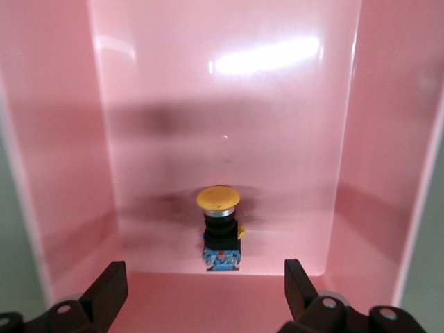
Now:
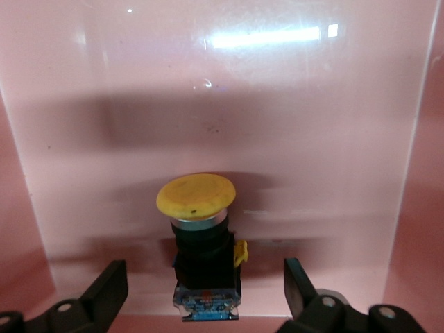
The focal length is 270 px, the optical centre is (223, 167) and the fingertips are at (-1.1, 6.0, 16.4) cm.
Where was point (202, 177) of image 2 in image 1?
[222, 188]
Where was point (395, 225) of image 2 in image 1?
[332, 212]
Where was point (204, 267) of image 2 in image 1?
[222, 237]
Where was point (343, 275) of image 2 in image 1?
[302, 248]
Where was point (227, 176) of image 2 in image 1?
[235, 188]
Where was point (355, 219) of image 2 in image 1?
[308, 212]
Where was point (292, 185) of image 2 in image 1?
[272, 193]
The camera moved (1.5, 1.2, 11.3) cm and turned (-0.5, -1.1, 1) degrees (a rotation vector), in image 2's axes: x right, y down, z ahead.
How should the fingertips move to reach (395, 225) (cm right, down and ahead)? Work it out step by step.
In image 1: (332, 212)
Lens distortion: small
Corrected for the turn = (332, 212) rotated by (0.5, 1.1, -1) degrees = (339, 208)
Parallax in x = 339 - 395 = -56 px
Pixels from centre = 339 - 223 = 116 px
Depth = (focal length × move right - pixels from centre × move ahead) / parallax = (270 × 1.5 - 116 × 11.3) / (-56) = (405 - 1310.8) / (-56) = -905.8 / (-56) = 16.2 cm
Right of the camera = (x - centre x) × depth / focal length = (395 - 223) × 16.2 / 270 = 10.3 cm
Down from the camera = (y - centre y) × depth / focal length = (225 - 167) × 16.2 / 270 = 3.5 cm
From the fingertips = (right, down, depth) - fingertips = (10.3, 3.5, 16.2) - (-1.1, 6.0, 16.4) = (11.4, -2.5, -0.2) cm
Between the fingers? no
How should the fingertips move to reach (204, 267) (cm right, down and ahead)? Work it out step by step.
In image 1: (222, 237)
Lens distortion: small
Corrected for the turn = (222, 237) rotated by (0.5, 1.1, -1) degrees = (228, 234)
Parallax in y = 234 - 267 = -33 px
Pixels from centre = 234 - 167 = 67 px
Depth = (focal length × move down - pixels from centre × move ahead) / parallax = (270 × 1.2 - 67 × 11.3) / (-33) = (324 - 757.1) / (-33) = -433.1 / (-33) = 13.1 cm
Right of the camera = (x - centre x) × depth / focal length = (204 - 223) × 13.1 / 270 = -0.9 cm
Down from the camera = (y - centre y) × depth / focal length = (267 - 167) × 13.1 / 270 = 4.9 cm
From the fingertips = (right, down, depth) - fingertips = (-0.9, 4.9, 13.1) - (-1.1, 6.0, 16.4) = (0.2, -1.1, -3.3) cm
Between the fingers? maybe
